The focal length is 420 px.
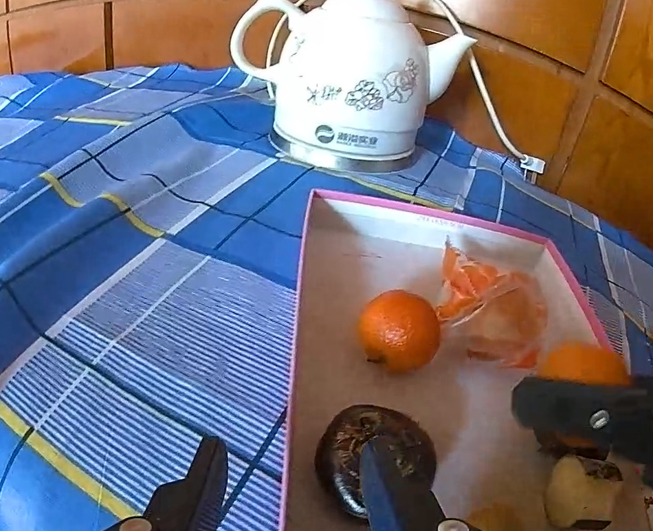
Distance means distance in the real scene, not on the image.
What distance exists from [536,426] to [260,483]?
0.107 meters

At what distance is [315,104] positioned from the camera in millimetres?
361

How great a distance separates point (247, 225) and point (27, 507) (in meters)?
0.220

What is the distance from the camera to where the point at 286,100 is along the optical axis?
0.379m

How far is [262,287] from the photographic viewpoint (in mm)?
242

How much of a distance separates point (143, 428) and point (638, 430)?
0.181 meters

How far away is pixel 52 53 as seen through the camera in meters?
0.680

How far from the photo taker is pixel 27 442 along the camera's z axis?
13.8cm

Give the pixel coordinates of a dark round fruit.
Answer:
[350,443]

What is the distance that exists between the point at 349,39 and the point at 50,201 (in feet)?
0.912

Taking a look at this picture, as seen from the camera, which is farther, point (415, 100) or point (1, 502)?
point (415, 100)

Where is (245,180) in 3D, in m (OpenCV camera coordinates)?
(-0.065, -0.072, 0.343)

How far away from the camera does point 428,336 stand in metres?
0.188

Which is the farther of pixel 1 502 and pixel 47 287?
pixel 47 287

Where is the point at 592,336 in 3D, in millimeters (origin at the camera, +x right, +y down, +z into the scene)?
(169, 37, 227)

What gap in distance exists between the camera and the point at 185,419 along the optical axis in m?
0.164

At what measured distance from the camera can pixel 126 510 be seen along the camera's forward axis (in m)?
0.128

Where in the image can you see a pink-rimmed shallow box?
(304, 298)

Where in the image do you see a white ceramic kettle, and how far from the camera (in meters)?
[354, 78], 0.341 meters

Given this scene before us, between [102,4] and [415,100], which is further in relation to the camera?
[102,4]
